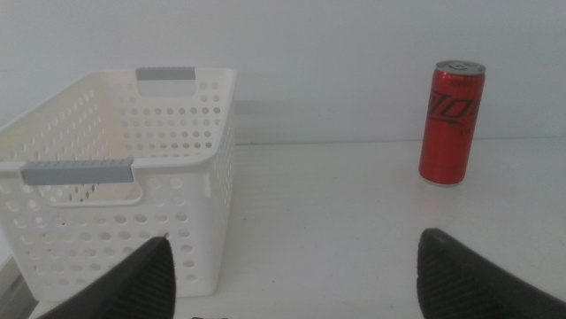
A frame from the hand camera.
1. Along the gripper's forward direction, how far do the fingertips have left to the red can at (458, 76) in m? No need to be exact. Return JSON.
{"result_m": 0.32}
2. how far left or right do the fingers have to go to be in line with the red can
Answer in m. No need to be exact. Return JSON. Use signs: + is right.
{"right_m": 0.18}
